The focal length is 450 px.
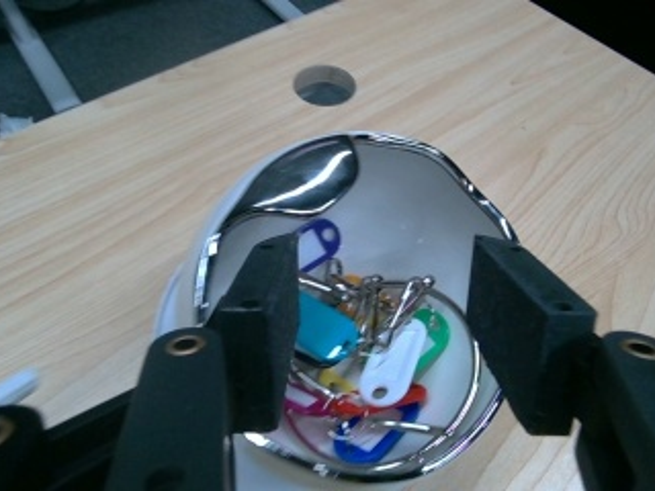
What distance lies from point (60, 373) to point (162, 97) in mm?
207

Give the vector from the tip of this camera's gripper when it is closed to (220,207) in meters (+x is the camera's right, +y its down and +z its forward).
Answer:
(-0.049, -0.020, 0.037)

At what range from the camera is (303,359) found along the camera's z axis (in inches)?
7.91

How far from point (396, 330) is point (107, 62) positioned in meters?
1.451

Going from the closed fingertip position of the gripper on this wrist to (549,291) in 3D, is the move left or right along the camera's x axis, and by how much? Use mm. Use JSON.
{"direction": "right", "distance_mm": 26}

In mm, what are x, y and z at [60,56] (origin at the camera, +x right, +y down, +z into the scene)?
(-795, -565, 1342)

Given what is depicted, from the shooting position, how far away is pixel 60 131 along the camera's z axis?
12.27 inches

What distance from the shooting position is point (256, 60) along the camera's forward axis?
364 mm

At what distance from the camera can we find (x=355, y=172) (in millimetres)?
151

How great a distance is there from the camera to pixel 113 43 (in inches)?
54.56

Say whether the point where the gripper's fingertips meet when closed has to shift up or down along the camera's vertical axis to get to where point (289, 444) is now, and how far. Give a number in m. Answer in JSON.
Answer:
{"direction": "down", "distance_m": 0.052}

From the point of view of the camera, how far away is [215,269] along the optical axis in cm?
14.1

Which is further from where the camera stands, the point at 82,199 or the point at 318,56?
the point at 318,56

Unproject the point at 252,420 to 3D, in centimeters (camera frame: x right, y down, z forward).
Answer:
(-1.3, 3.1, 7.9)

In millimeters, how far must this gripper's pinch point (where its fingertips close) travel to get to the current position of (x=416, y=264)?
102

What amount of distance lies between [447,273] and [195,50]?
4.682 ft

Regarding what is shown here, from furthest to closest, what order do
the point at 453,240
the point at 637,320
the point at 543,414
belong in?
1. the point at 637,320
2. the point at 453,240
3. the point at 543,414

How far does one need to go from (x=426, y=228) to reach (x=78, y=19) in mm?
1657

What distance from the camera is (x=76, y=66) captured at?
1.322m

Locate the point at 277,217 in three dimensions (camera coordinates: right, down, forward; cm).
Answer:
(-1.6, -0.9, 14.3)

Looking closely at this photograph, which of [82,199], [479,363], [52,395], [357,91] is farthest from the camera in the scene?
[357,91]

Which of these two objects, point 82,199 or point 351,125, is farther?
point 351,125

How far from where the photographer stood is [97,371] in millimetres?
228

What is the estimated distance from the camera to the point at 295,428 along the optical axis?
7.49 inches

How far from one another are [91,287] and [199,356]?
0.711 ft

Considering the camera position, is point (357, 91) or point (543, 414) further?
point (357, 91)
